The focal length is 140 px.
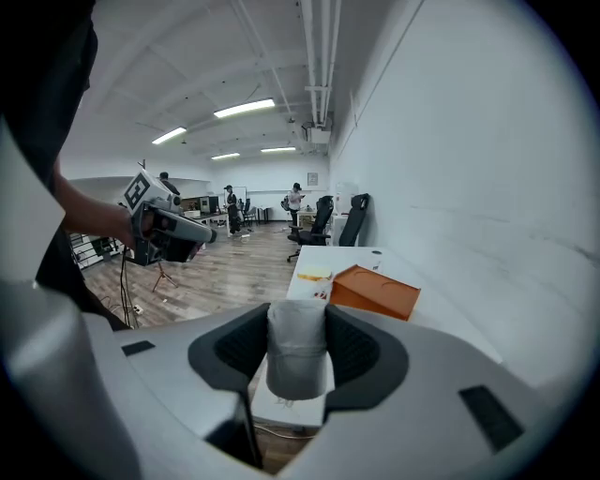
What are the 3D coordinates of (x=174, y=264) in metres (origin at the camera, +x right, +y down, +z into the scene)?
(-2.378, 0.531, 2.112)

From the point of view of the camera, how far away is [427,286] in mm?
456

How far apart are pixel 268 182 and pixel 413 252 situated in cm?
564.5

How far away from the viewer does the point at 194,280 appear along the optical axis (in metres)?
1.715

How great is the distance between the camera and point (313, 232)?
2.141 meters

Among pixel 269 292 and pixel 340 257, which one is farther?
pixel 269 292

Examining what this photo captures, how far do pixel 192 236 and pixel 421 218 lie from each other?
2.807 feet

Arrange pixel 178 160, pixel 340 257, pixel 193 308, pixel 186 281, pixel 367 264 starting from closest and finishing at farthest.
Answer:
pixel 367 264 → pixel 340 257 → pixel 193 308 → pixel 186 281 → pixel 178 160

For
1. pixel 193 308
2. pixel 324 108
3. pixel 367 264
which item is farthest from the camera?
pixel 324 108

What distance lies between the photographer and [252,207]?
5.636 m

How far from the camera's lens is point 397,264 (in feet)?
2.177

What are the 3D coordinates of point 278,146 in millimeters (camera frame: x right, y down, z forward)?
(-843, -3421, 4805)

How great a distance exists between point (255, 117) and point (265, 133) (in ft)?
3.698

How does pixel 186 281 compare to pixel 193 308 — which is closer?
pixel 193 308

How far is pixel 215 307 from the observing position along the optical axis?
1287 millimetres

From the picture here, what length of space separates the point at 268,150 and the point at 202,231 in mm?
5428

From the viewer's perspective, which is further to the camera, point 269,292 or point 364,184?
point 269,292

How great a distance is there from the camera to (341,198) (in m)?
1.802

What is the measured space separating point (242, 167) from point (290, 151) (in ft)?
7.053

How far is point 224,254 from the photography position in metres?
2.689

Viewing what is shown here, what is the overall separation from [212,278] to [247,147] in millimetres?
5302

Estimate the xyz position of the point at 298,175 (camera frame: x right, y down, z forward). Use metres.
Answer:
(-0.098, -2.366, 5.223)

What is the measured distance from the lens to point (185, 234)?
18.3cm
